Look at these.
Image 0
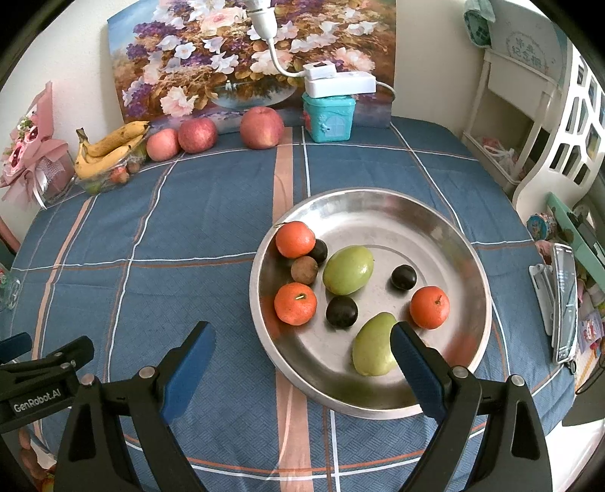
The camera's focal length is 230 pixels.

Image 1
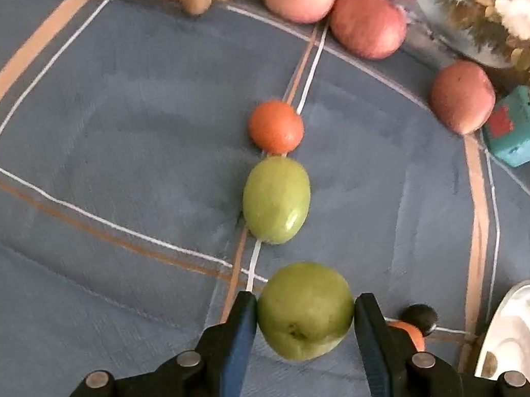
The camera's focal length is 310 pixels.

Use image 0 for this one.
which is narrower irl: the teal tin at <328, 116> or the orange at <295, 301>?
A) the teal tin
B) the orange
B
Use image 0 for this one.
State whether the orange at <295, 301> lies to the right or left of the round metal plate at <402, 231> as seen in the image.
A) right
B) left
B
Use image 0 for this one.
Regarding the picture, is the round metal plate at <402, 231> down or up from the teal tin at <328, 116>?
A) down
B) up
A
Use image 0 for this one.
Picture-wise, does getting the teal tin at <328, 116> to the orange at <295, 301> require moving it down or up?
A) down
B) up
A
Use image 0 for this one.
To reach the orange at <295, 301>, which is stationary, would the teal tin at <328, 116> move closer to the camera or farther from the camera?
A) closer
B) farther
A
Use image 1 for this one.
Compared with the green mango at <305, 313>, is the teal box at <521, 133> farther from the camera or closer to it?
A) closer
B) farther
B
